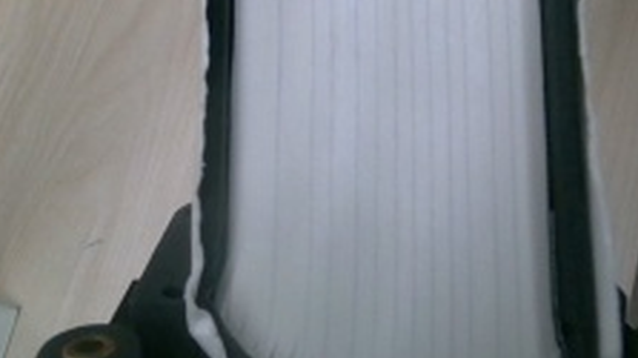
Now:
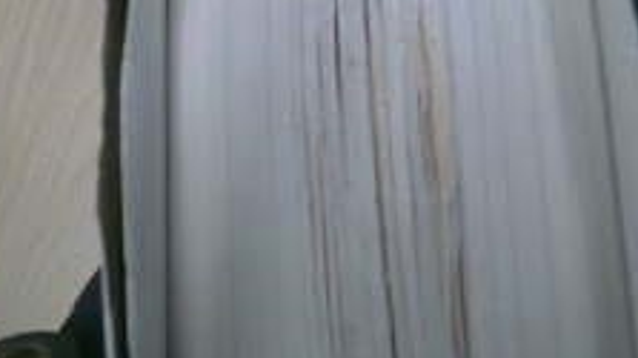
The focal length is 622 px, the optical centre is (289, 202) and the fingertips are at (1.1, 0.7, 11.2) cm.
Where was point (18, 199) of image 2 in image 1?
[45, 78]
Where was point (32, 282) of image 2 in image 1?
[54, 148]
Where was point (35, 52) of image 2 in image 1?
out of view
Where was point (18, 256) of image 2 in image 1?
[42, 127]
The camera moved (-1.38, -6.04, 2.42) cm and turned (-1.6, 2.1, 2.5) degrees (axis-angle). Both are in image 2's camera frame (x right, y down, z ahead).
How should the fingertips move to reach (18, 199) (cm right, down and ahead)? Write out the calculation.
In image 1: (45, 78)
Lens distortion: small
Without the rotation = (45, 78) rotated by (1.6, -2.1, -2.5) degrees = (11, 69)
Disparity in y = 69 - 199 = -130 px
Pixels from centre = 69 - 202 = -133 px
Depth = (focal length × move down - pixels from centre × move ahead) / disparity = (622 × (-6.04) - (-133) × 2.42) / (-130) = (-3756.88 - (-321.86)) / (-130) = -3435.02 / (-130) = 26.4 cm
Right of the camera = (x - centre x) × depth / focal length = (18 - 289) × 26.4 / 622 = -11.5 cm
Down from the camera = (y - centre y) × depth / focal length = (199 - 202) × 26.4 / 622 = -0.1 cm
Offset = (right, down, depth) - fingertips = (-11.5, -0.1, 26.4) - (1.1, 0.7, 11.2) = (-12.6, -0.8, 15.2) cm
If I closed now, would that point be between the fingertips? no
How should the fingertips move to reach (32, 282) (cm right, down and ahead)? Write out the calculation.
In image 1: (54, 148)
Lens distortion: small
Without the rotation = (54, 148) rotated by (1.6, -2.1, -2.5) degrees = (24, 141)
Disparity in y = 141 - 282 = -141 px
Pixels from centre = 141 - 202 = -61 px
Depth = (focal length × move down - pixels from centre × move ahead) / disparity = (622 × (-6.04) - (-61) × 2.42) / (-141) = (-3756.88 - (-147.62)) / (-141) = -3609.26 / (-141) = 25.6 cm
Right of the camera = (x - centre x) × depth / focal length = (32 - 289) × 25.6 / 622 = -10.6 cm
Down from the camera = (y - centre y) × depth / focal length = (282 - 202) × 25.6 / 622 = 3.3 cm
Offset = (right, down, depth) - fingertips = (-10.6, 3.3, 25.6) - (1.1, 0.7, 11.2) = (-11.7, 2.6, 14.4) cm
If I closed now, would that point be between the fingertips? no
